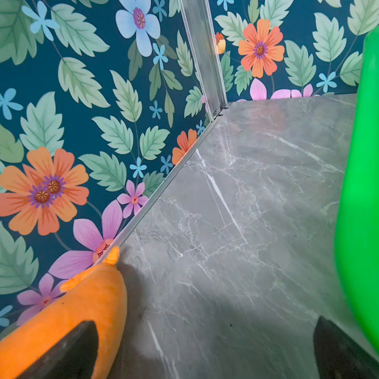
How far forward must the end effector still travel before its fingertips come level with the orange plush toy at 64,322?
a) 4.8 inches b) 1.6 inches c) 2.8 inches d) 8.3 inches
b) 1.6 inches
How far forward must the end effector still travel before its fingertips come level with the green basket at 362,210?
1.2 inches
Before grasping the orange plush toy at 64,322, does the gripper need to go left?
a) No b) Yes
b) Yes
